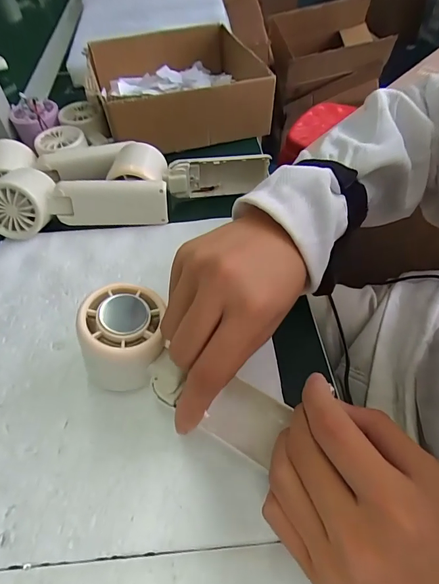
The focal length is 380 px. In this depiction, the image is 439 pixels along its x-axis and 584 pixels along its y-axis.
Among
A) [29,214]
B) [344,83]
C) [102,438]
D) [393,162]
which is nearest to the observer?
[102,438]

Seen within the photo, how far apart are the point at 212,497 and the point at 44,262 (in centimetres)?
24.8

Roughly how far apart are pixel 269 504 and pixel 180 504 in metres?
0.060

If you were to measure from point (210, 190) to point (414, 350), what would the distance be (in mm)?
267

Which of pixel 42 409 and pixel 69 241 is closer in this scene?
pixel 42 409

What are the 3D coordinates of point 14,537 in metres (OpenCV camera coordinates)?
(-0.116, 0.139, 0.213)

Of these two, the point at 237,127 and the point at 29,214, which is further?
the point at 237,127

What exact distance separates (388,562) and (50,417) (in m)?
0.210

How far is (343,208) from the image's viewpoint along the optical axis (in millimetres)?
255

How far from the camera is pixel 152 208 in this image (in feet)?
1.192

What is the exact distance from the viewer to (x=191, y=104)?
421mm

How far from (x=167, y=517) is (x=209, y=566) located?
0.034 metres

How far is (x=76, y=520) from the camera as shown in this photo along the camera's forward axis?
21.7 centimetres

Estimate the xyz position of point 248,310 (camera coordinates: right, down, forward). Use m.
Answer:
(0.015, 0.010, 0.197)

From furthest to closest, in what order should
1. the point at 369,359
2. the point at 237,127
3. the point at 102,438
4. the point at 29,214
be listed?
the point at 237,127, the point at 369,359, the point at 29,214, the point at 102,438

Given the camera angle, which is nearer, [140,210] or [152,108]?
[140,210]

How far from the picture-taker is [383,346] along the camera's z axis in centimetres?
39.7

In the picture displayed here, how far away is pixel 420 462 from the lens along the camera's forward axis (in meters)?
0.196

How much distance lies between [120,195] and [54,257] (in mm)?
84

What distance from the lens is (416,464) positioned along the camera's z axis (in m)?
0.196

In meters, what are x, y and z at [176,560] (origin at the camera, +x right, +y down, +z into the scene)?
(-0.023, 0.146, 0.205)

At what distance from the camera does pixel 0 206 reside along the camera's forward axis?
0.341m

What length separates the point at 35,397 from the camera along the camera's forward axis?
0.263 m
